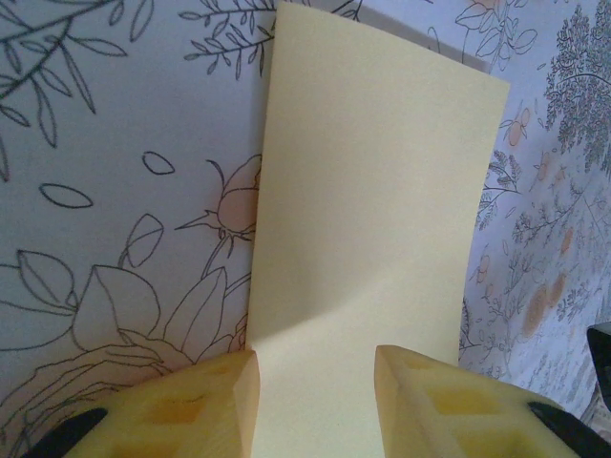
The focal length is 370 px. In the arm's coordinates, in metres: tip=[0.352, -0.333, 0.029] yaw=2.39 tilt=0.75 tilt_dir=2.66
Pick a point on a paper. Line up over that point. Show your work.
Paper: at (372, 191)
Going straight down, the gripper lands at: (290, 349)
Gap right in the image ≈ 0.029 m
Gap up in the image ≈ 0.039 m
Image right, in the arm's axes = (cos(yaw), sin(yaw)) = (cos(2.39), sin(2.39)) = (-0.731, 0.683)
Image up, in the arm's axes = (-sin(yaw), cos(yaw)) = (-0.683, -0.731)
Move = gap right × image right + gap up × image up = 0.029 × (-0.731, 0.683) + 0.039 × (-0.683, -0.731) = (-0.048, -0.009) m
New position = tip + move = (0.352, -0.333) + (-0.048, -0.009) = (0.304, -0.342) m
Length of the move = √((-0.048)² + (-0.009)²) = 0.049 m
Lined up already (within 0.02 m)? 0.049 ≥ 0.02, so no
